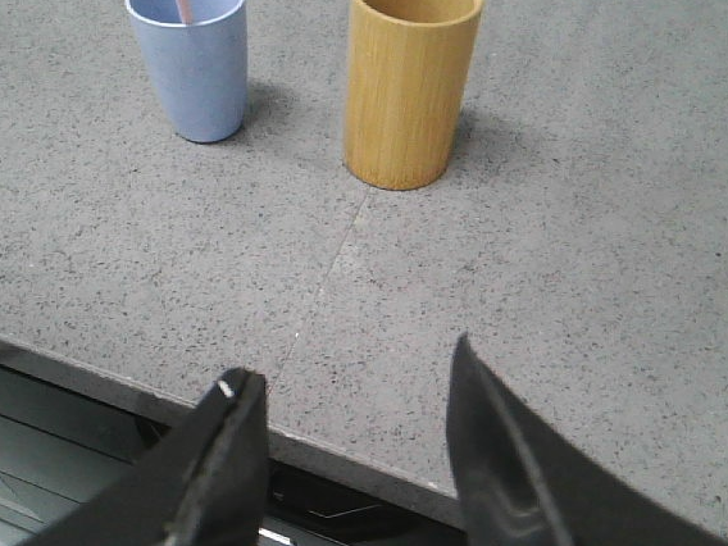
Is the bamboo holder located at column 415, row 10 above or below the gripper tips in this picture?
Above
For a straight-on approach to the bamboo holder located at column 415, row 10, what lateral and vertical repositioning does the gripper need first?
Right: 4 centimeters, up: 6 centimeters
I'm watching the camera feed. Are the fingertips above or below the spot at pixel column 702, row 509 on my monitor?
Above
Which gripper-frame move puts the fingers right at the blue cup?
Left: 10 centimeters, up: 3 centimeters, forward: 33 centimeters
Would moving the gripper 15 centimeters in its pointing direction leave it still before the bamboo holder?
Yes
